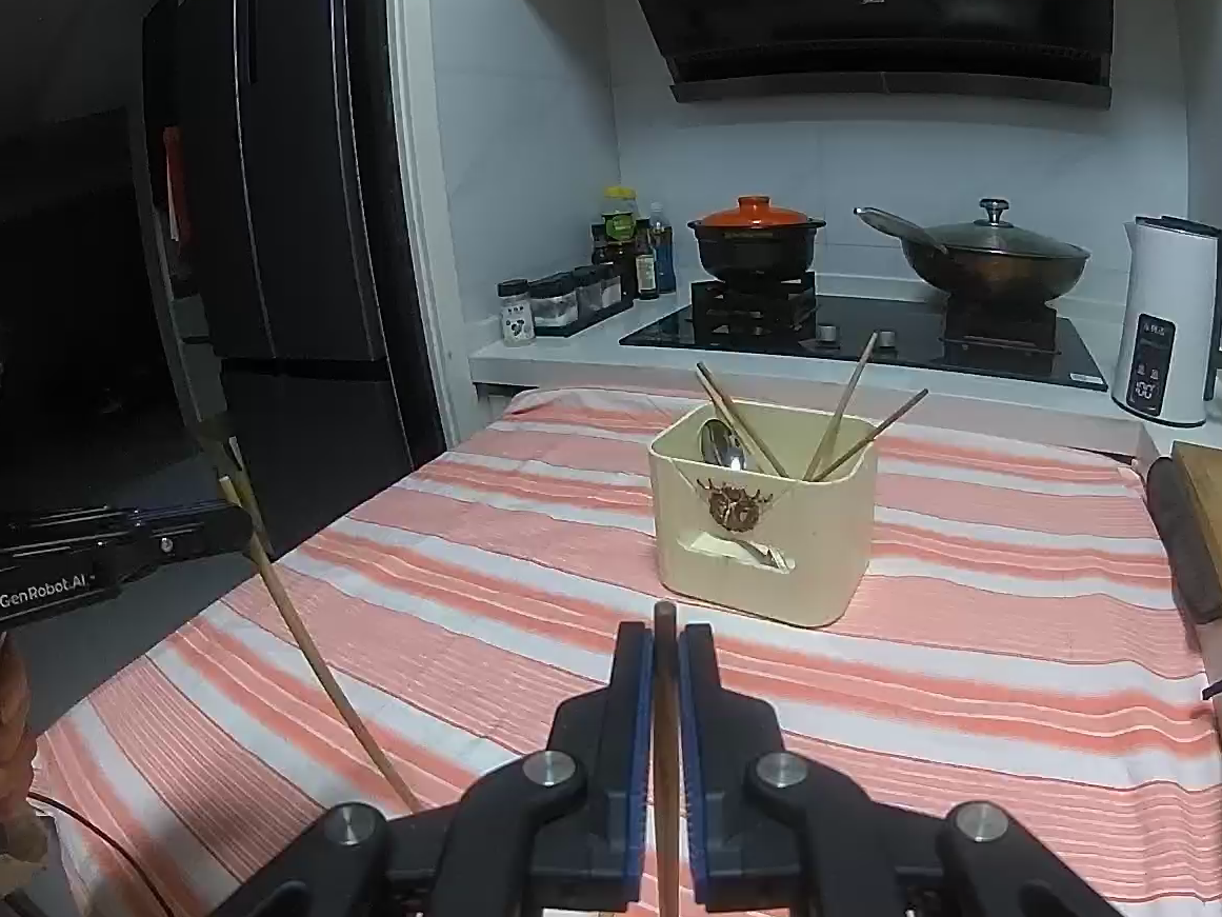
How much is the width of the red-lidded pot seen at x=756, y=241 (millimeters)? 220 mm.
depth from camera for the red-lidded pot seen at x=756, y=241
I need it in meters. 1.021 m.
